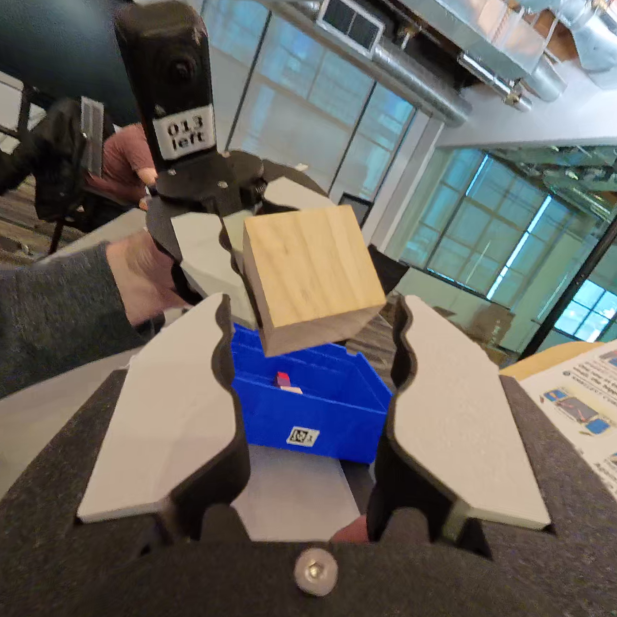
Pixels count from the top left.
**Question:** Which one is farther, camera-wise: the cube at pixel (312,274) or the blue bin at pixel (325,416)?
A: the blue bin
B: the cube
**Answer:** A

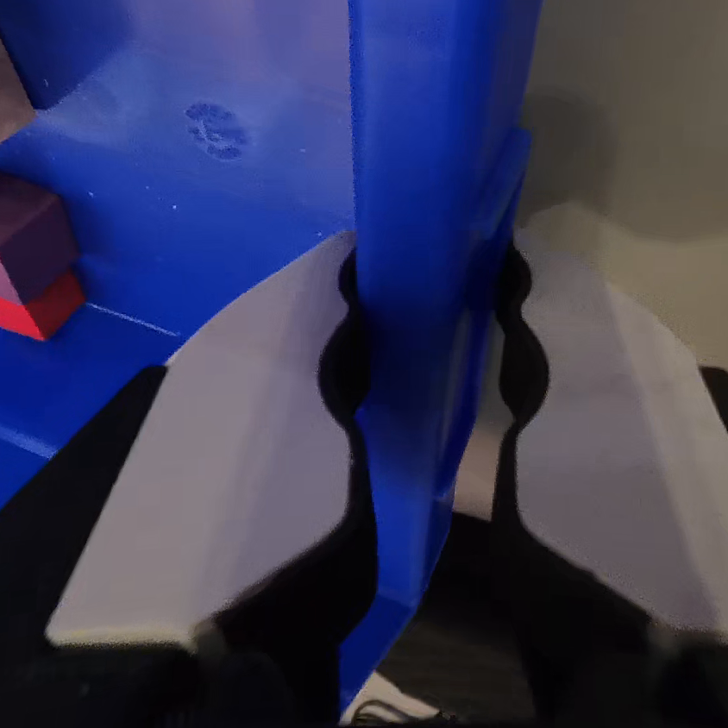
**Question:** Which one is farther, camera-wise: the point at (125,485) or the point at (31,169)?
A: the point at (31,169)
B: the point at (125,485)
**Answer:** A

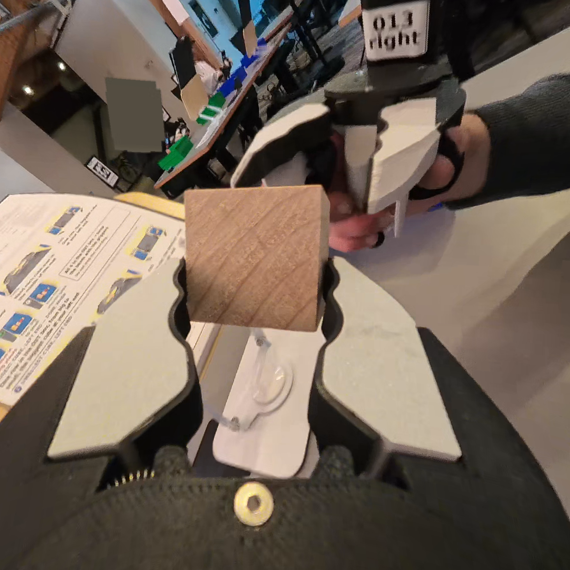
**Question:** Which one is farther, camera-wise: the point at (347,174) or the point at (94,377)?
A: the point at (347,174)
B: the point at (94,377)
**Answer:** A

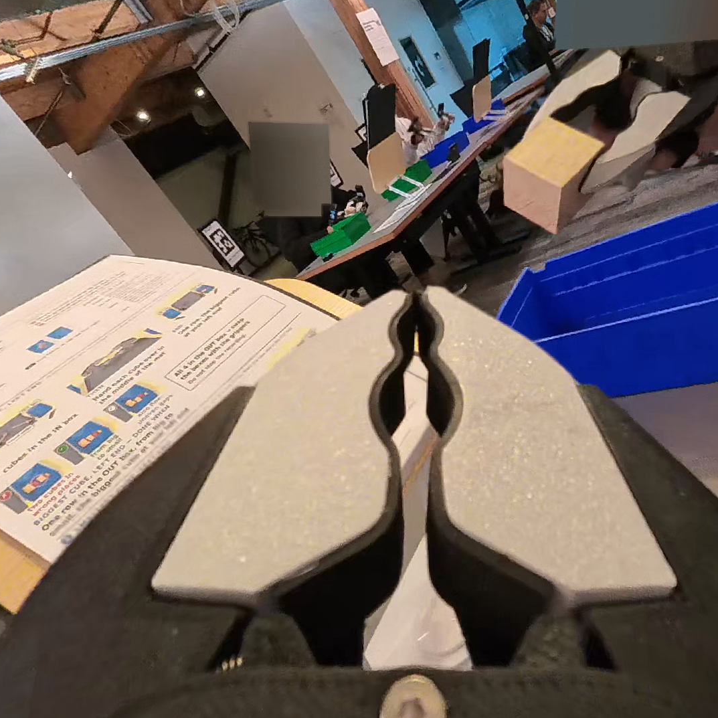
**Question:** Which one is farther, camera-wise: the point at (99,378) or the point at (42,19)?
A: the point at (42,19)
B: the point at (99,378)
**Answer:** A

